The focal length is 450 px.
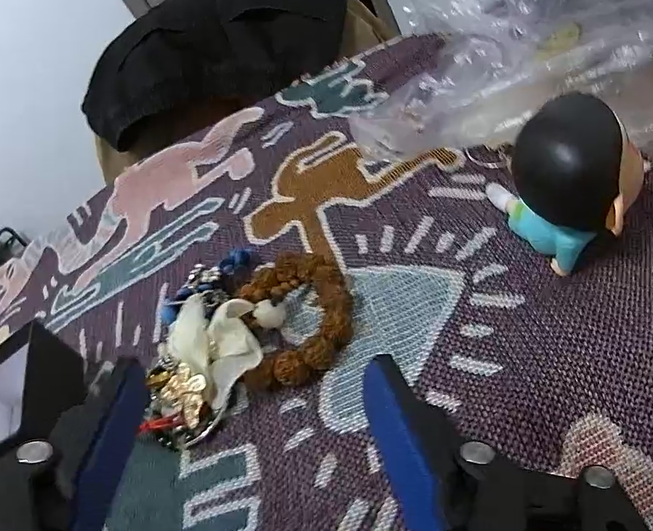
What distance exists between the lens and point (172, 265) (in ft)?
1.231

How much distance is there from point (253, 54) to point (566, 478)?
2.150 ft

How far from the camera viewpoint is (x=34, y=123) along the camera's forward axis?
4.811 feet

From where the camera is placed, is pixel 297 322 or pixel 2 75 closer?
pixel 297 322

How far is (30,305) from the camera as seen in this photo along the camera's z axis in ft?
1.489

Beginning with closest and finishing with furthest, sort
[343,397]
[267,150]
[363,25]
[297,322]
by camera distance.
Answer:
[343,397]
[297,322]
[267,150]
[363,25]

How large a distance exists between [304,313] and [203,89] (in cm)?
51.5

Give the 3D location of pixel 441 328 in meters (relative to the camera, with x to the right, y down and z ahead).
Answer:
(0.061, 0.033, 0.229)

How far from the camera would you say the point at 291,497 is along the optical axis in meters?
0.197

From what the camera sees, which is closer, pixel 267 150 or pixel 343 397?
pixel 343 397

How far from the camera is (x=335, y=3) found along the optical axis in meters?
0.584

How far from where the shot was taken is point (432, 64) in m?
0.420

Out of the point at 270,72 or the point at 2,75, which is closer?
the point at 270,72

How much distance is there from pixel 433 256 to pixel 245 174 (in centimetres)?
23.7

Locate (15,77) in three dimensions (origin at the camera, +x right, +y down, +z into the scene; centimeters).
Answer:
(-119.0, -74.5, 132.8)

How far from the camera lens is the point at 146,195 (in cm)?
48.3

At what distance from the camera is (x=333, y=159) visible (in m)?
0.379

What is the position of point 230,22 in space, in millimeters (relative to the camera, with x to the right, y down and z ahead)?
(-136, -372, 604)

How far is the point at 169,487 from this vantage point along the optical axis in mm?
224

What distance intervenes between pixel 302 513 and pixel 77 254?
436 mm

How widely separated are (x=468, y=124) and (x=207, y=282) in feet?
0.650

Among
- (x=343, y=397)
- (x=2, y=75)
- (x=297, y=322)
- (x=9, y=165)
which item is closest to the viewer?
(x=343, y=397)

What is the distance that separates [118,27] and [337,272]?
160.5 cm
